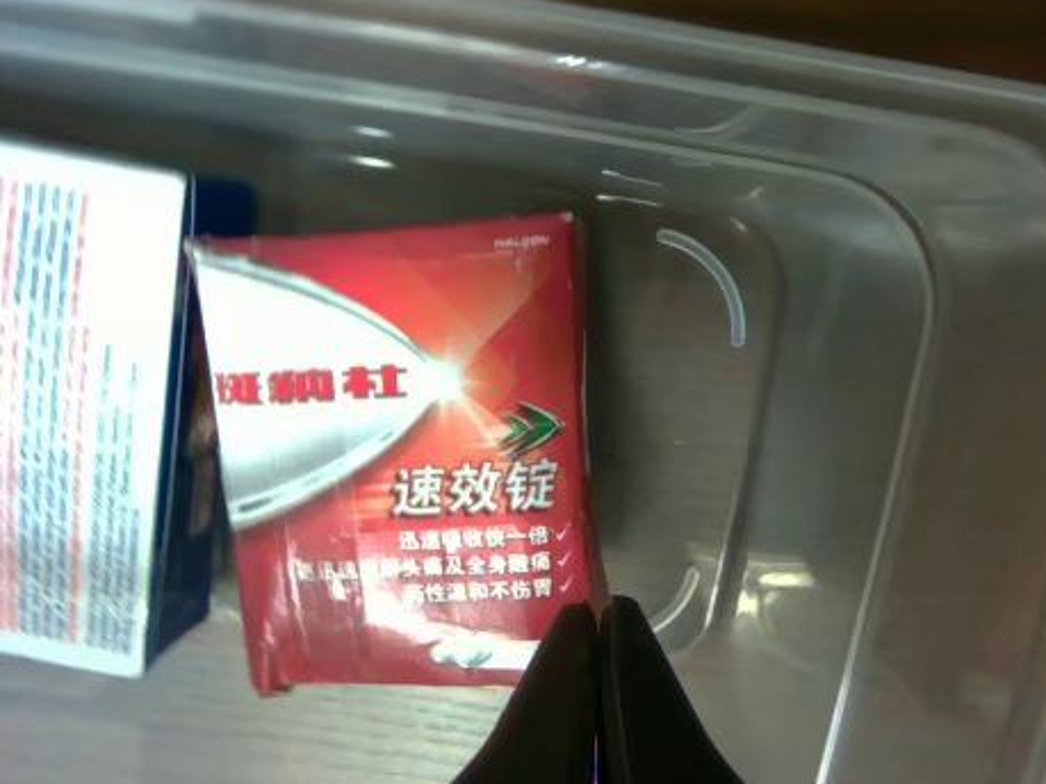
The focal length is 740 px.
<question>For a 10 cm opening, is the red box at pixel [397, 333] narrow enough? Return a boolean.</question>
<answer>True</answer>
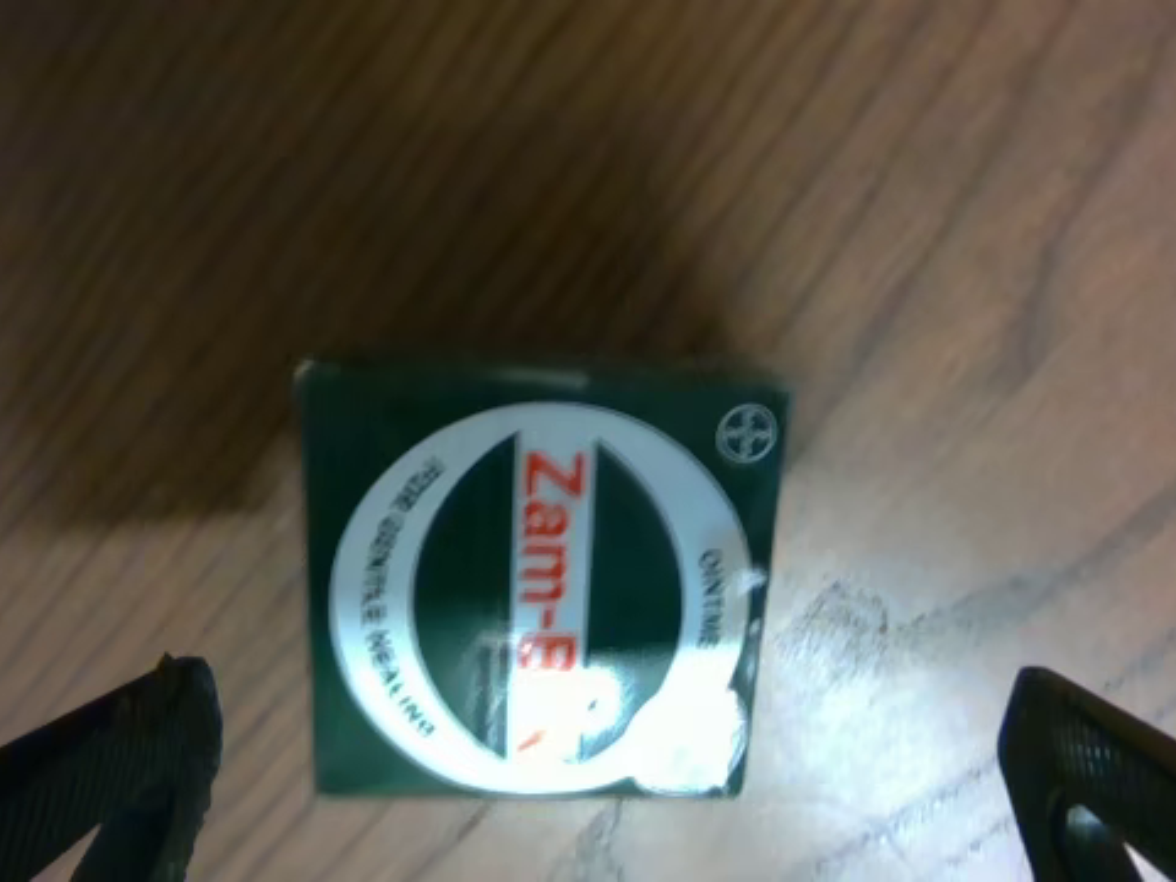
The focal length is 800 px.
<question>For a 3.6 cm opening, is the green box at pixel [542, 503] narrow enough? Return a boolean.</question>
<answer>False</answer>
